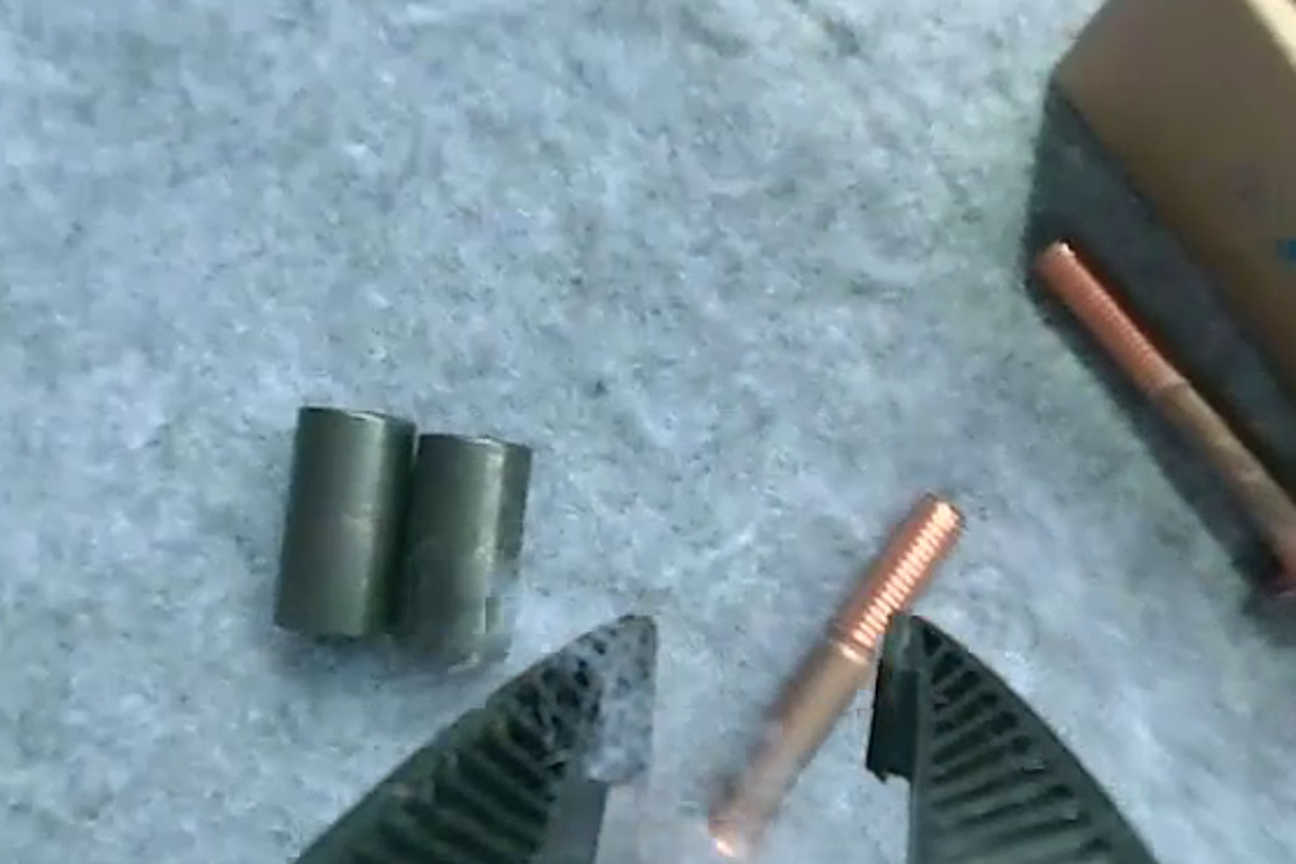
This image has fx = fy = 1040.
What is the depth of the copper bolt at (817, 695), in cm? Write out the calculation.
Physical size ≈ 6.6 cm
Edge pixels: (715, 844), (952, 502)
Size in the image = √((952 − 715)² + (844 − 502)²) = 416 px
Depth = focal length × physical size / size in the image = 1040 × 6.6 / 416 = 16.5 cm
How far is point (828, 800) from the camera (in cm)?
17.4
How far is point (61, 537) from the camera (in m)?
0.169
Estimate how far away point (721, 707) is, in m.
0.174
